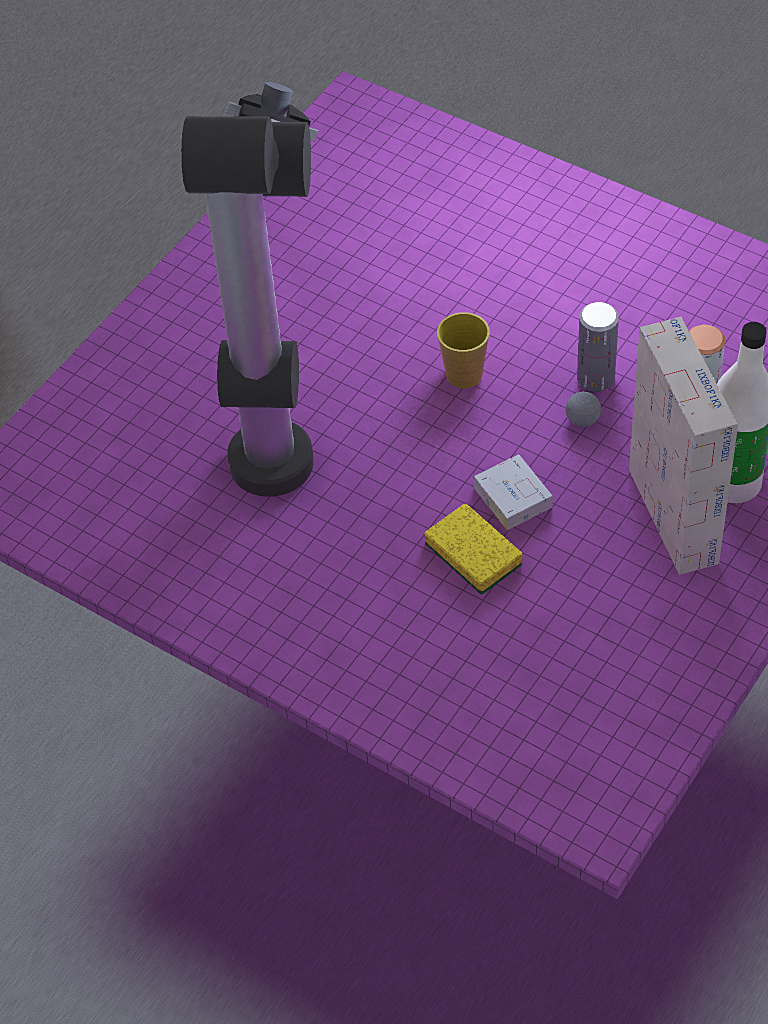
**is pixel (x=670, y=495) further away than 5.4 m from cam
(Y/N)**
N

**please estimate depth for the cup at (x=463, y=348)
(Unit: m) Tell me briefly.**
That's 2.95 m.

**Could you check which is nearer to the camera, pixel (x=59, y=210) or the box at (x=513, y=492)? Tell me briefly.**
It's the box at (x=513, y=492).

